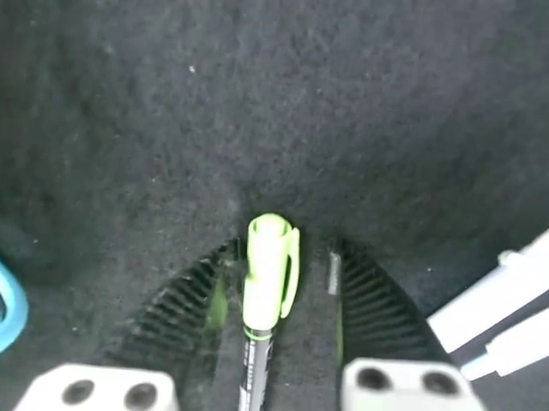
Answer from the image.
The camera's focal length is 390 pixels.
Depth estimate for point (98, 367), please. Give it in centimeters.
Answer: 8.0 centimeters.
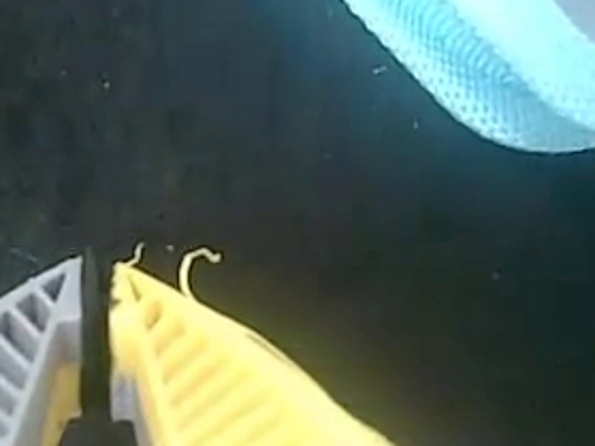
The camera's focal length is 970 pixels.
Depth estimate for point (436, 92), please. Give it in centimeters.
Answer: 14.5 centimeters.
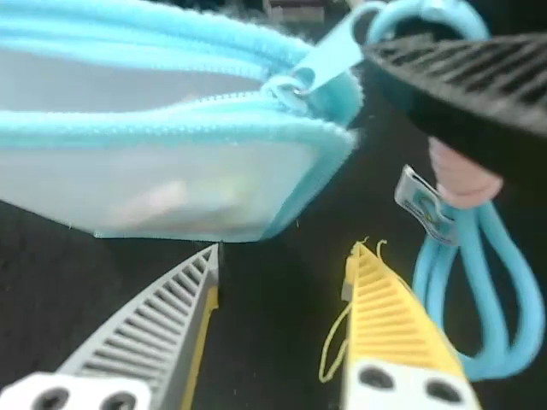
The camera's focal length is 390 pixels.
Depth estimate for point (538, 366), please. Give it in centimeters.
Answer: 24.8 centimeters.
